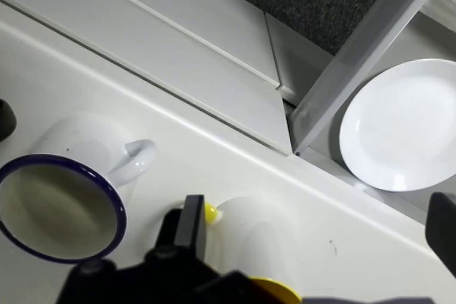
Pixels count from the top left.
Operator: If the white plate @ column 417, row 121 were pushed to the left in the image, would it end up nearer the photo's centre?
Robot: Yes
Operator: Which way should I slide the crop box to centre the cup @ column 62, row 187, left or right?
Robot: Left
